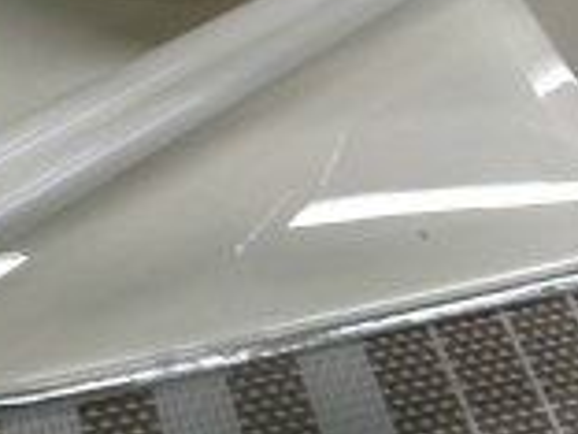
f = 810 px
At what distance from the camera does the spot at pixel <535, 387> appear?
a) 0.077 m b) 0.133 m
b
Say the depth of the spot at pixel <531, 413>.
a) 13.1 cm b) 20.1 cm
a
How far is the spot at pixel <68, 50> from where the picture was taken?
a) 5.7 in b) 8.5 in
a
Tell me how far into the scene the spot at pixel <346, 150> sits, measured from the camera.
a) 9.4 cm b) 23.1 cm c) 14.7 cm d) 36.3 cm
c
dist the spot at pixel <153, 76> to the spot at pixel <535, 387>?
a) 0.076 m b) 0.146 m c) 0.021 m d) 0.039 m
a
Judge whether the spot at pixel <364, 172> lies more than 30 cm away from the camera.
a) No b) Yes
a
